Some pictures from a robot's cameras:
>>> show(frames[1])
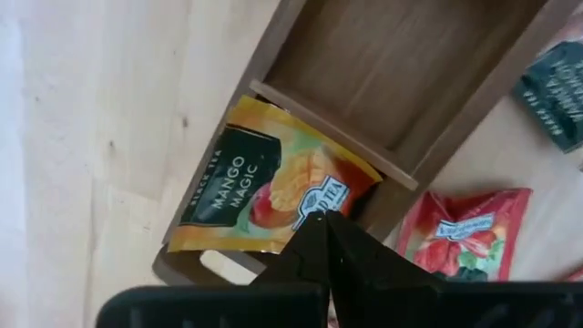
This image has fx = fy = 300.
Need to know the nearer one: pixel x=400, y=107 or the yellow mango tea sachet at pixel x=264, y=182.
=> The yellow mango tea sachet at pixel x=264, y=182 is closer to the camera.
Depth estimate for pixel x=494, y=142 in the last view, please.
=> Estimated at 5.5 in.
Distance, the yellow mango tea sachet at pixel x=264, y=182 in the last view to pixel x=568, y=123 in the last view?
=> Best guess: 5.4 in.
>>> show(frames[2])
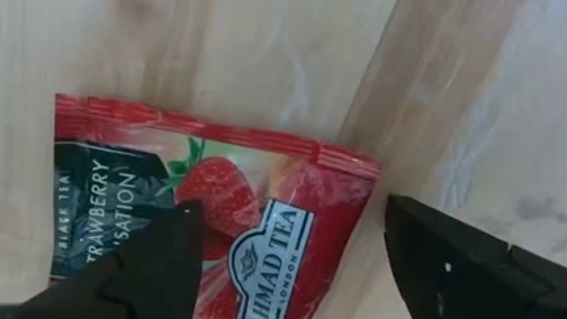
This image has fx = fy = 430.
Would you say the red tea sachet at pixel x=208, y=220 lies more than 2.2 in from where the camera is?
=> Yes.
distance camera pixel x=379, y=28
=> Somewhere near 3.6 in.
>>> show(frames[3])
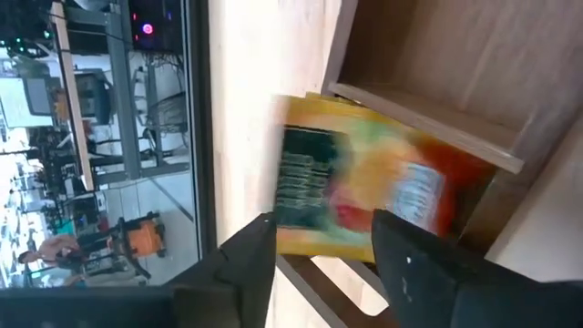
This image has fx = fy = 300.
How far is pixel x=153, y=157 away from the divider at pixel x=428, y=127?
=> I get 110.2 in.
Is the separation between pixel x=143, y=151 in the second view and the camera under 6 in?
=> Yes.
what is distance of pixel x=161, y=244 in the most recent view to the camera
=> About 155.5 in from the camera.
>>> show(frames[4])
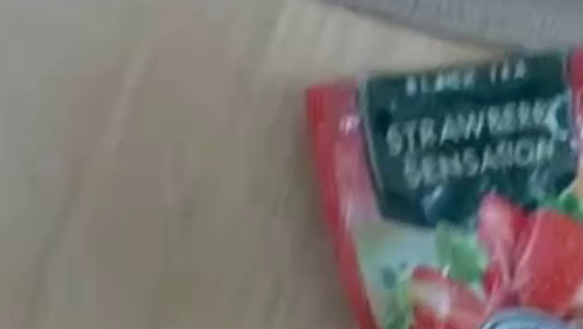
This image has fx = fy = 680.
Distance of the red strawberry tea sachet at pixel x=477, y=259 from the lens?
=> Somewhere near 3.8 in.
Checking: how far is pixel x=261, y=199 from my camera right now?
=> Its depth is about 4.5 in.
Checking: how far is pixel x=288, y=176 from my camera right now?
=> Around 4.5 in.
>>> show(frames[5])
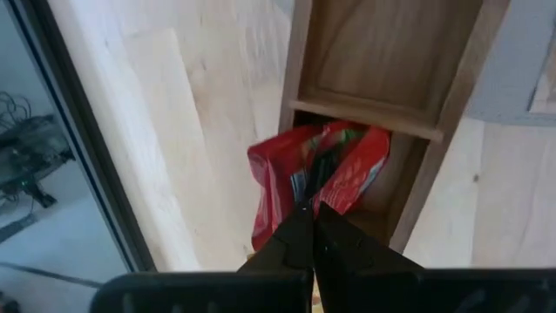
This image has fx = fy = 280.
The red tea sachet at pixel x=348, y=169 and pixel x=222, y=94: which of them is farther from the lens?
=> Looks like pixel x=222, y=94.
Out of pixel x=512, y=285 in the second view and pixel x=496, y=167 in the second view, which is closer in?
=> Pixel x=512, y=285 in the second view is in front.
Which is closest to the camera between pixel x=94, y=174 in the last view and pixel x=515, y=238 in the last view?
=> Pixel x=515, y=238 in the last view is nearer.
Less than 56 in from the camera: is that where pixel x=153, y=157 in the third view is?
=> No.
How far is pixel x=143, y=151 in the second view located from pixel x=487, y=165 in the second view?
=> Around 3.2 in.
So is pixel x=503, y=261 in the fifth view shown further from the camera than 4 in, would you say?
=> Yes.
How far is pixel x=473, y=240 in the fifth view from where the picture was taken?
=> 7.1 in from the camera.
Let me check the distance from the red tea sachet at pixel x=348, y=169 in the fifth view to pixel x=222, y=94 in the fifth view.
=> My estimate is 4.7 in.
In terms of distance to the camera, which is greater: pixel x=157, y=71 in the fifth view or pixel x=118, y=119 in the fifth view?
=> Pixel x=118, y=119 in the fifth view is the more distant one.
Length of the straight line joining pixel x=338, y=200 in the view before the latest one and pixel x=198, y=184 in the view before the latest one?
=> Looks like 1.0 in.
